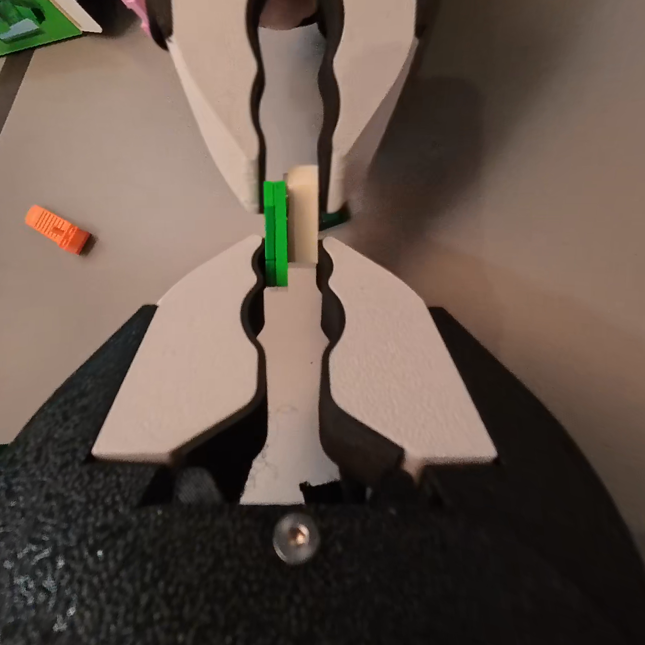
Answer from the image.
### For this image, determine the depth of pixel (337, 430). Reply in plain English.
The z-distance from the camera to pixel (337, 430) is 7.6 cm.

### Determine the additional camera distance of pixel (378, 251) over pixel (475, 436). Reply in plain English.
Compared with pixel (475, 436), pixel (378, 251) is farther from the lens by 9.4 cm.

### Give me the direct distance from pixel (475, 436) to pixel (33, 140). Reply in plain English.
Pixel (33, 140) lies at a distance from pixel (475, 436) of about 37.1 cm.

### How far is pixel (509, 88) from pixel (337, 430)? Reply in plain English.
Measured point to point, pixel (509, 88) and pixel (337, 430) are 16.3 cm apart.

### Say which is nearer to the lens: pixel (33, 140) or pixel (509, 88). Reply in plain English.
Comparing pixel (33, 140) with pixel (509, 88), the nearer to the camera is pixel (509, 88).

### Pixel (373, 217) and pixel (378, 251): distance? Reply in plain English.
A straight line from pixel (373, 217) to pixel (378, 251) would be 1.6 cm long.

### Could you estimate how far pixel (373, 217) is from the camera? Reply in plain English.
From the viewpoint of this photo, pixel (373, 217) is 16.9 cm away.

